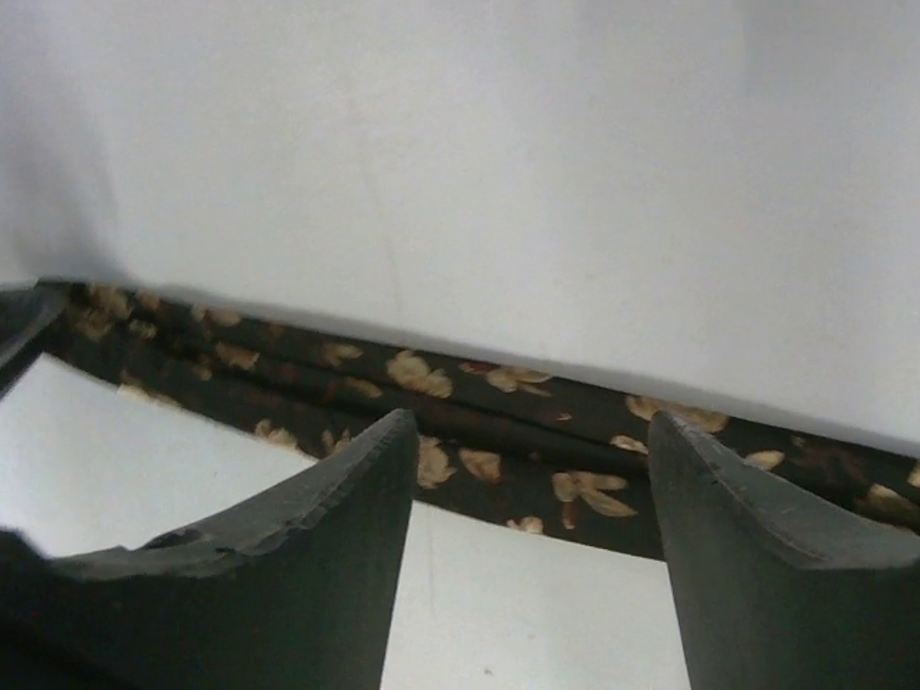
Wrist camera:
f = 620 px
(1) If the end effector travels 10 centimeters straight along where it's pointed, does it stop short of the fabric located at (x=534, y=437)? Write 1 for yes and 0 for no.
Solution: 0
